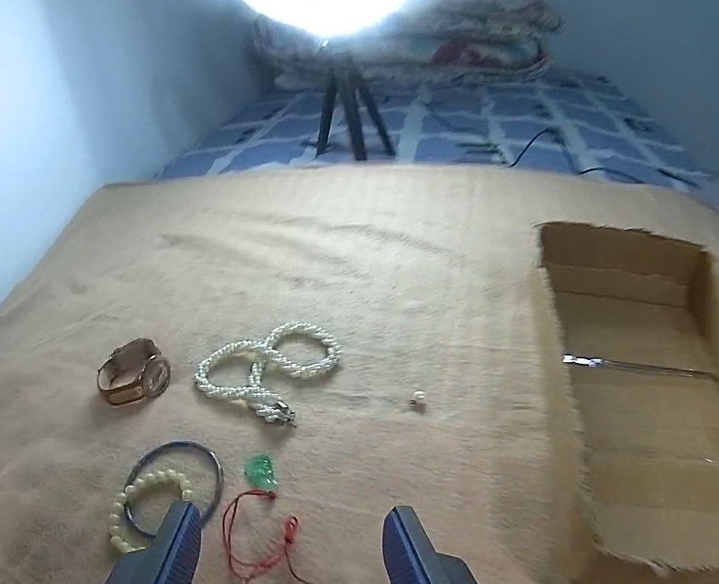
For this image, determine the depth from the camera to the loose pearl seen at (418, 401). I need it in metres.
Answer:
That's 0.290m.
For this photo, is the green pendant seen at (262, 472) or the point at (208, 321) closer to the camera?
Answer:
The green pendant seen at (262, 472).
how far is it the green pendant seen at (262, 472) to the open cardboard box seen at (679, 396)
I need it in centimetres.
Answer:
Close to 29.4cm.
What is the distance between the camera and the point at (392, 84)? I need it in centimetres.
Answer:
Estimated at 107.7cm.
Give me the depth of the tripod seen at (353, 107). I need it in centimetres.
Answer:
Approximately 59.0cm.
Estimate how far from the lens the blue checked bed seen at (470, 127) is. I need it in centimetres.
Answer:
Roughly 77.8cm from the viewpoint.
